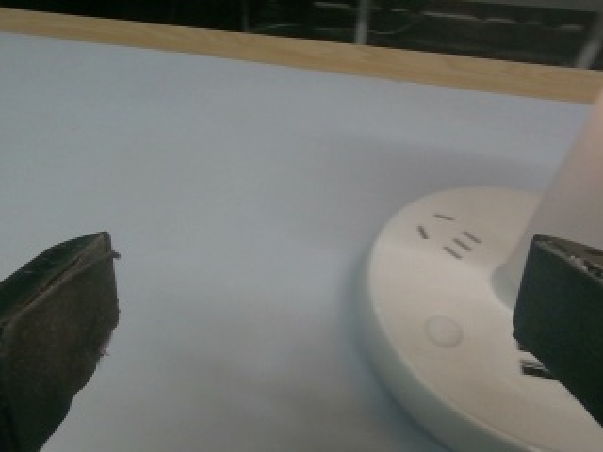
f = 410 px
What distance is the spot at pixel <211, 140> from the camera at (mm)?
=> Looks like 269 mm.
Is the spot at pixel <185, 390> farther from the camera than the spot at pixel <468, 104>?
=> nope
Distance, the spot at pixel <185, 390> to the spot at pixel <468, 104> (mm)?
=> Somewhere around 264 mm.
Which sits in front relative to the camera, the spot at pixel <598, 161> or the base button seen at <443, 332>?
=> The spot at pixel <598, 161> is closest.
